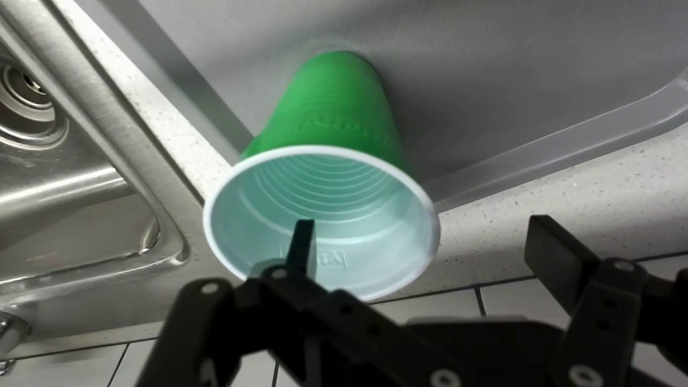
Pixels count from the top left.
* **the spot at pixel <167, 118> compared to the spot at pixel <309, 289>, nearer:** the spot at pixel <309, 289>
* **the spot at pixel <531, 88> distance from viewpoint:** 240 mm
* **distance from camera to the spot at pixel <62, 322>:** 437 mm
* **the spot at pixel <21, 315> depth (from camera):** 429 mm
* **the spot at pixel <62, 322> distance from the spot at pixel <21, 315>:** 40 mm
